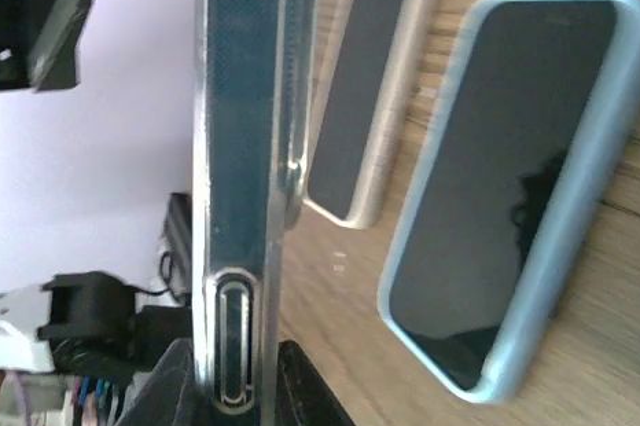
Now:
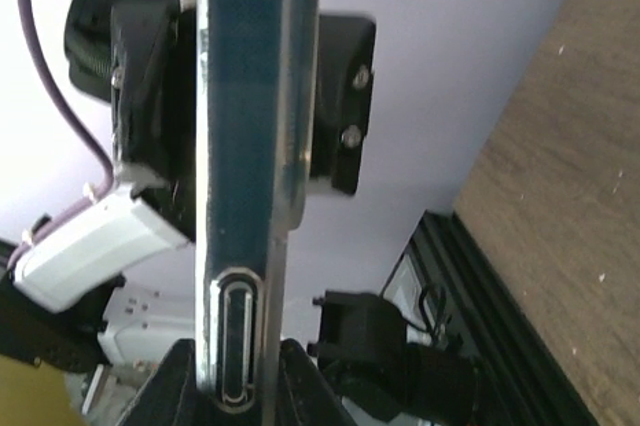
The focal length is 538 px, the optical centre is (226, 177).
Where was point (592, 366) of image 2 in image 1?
hidden
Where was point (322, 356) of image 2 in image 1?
[49, 340]
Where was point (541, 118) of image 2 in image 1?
hidden
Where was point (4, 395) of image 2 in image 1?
out of view
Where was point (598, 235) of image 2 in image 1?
hidden
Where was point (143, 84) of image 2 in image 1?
moved
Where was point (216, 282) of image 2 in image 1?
moved
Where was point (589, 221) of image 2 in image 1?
hidden
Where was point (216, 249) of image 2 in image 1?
moved
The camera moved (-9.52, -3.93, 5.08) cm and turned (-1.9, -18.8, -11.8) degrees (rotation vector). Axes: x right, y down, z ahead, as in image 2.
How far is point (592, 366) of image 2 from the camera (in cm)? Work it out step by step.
Same point in image 1: hidden, so can't triangulate
Depth: about 35.3 cm
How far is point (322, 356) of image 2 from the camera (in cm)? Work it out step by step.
Same point in image 1: (49, 340)
Lens distortion: small
Corrected for the turn = (49, 340) rotated by (1.9, 18.8, 11.8) degrees = (206, 292)
Shift in x = 206 - 322 = -116 px
Pixels from centre = 206 - 226 = -20 px
Depth = (focal length * move right - pixels from centre * move ahead) / shift = (538 * (-9.52) - (-20) * 5.08) / (-116) = (-5121.76 - (-101.6)) / (-116) = -5020.16 / (-116) = 43.3 cm
